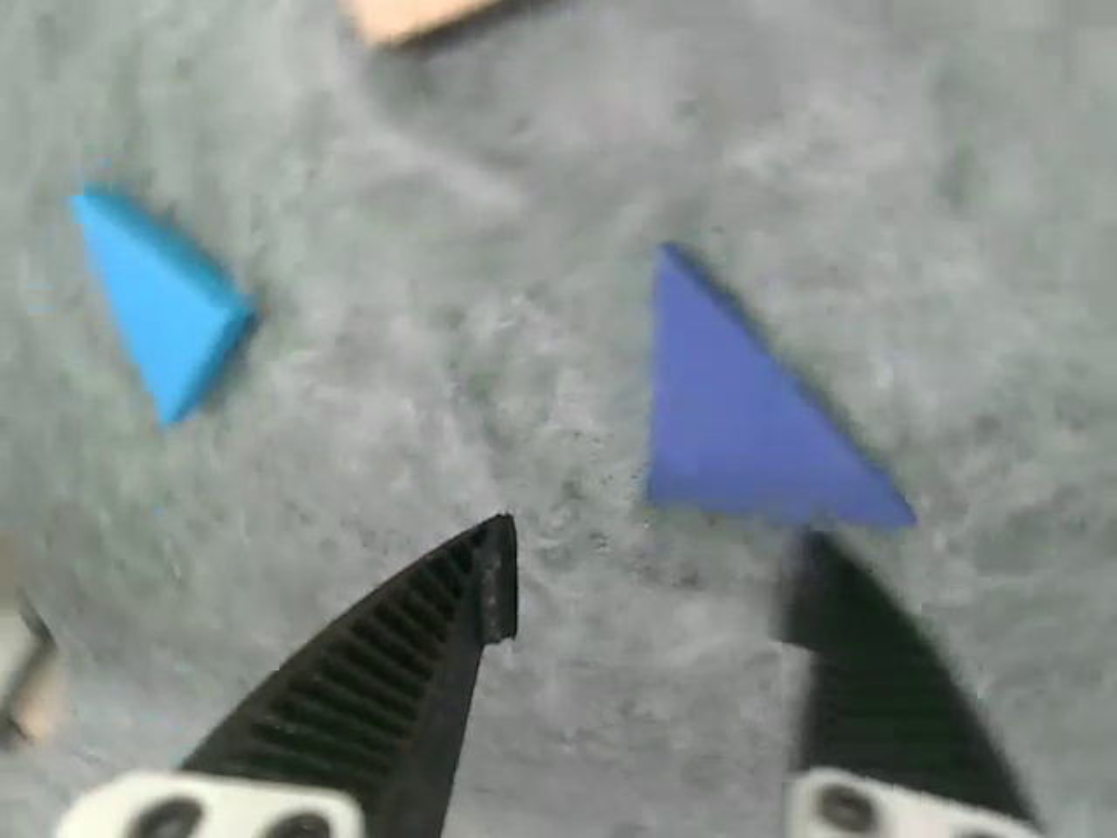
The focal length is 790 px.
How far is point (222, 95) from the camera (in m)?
0.13
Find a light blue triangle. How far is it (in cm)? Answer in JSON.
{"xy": [166, 315], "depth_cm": 14.4}
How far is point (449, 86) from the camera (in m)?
0.13
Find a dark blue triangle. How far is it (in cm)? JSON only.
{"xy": [744, 421], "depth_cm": 14.3}
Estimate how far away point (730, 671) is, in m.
0.18
